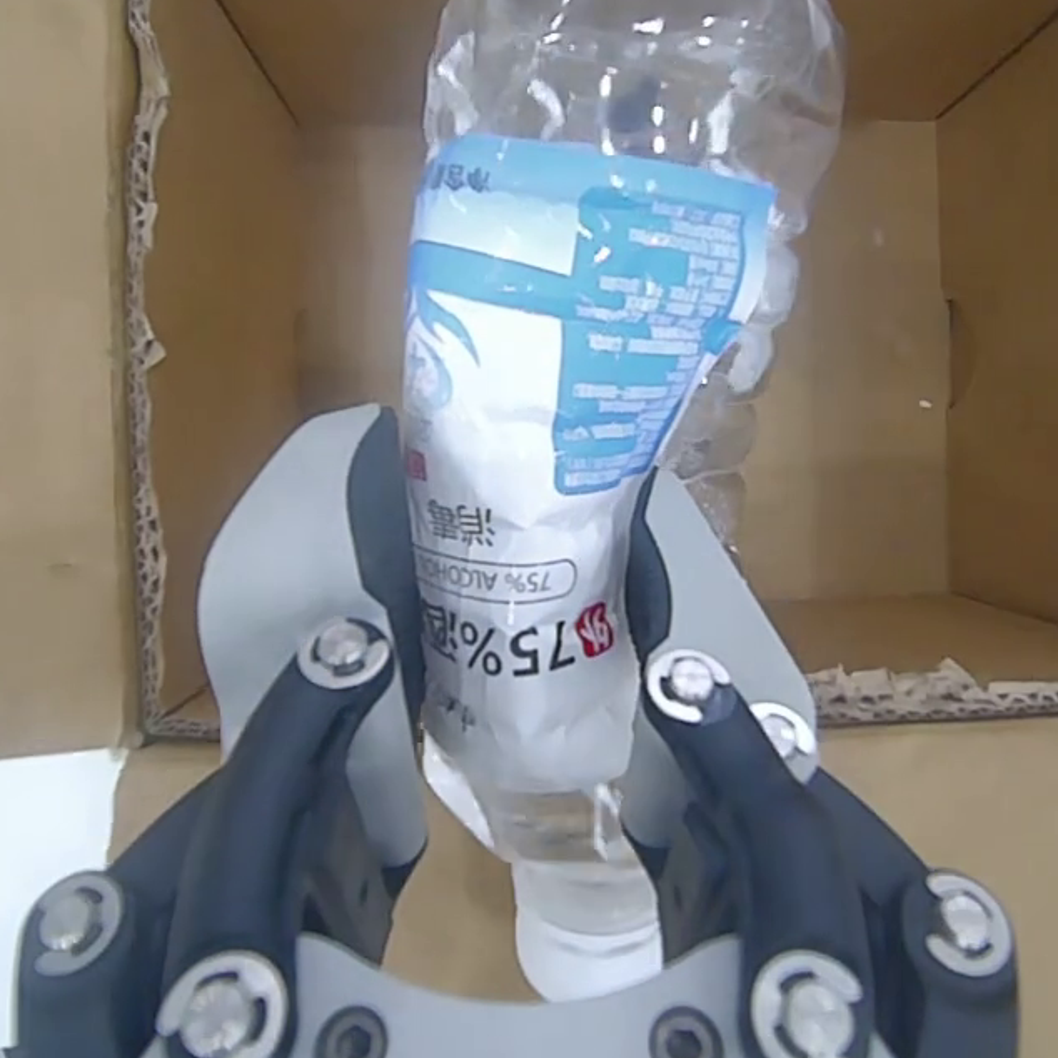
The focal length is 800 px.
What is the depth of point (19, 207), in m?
0.189
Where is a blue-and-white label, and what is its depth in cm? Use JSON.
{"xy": [641, 261], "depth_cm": 8.9}
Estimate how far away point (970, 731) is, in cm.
20.3
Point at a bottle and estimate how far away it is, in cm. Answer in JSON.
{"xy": [553, 192], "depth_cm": 8.4}
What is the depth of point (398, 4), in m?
0.262
